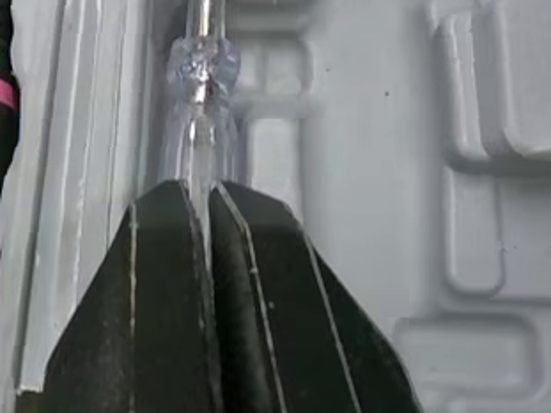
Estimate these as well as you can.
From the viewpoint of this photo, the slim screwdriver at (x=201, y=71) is 12.2 cm away.
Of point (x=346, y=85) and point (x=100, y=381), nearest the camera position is point (x=100, y=381).
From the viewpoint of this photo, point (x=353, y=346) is 6.7 cm away.
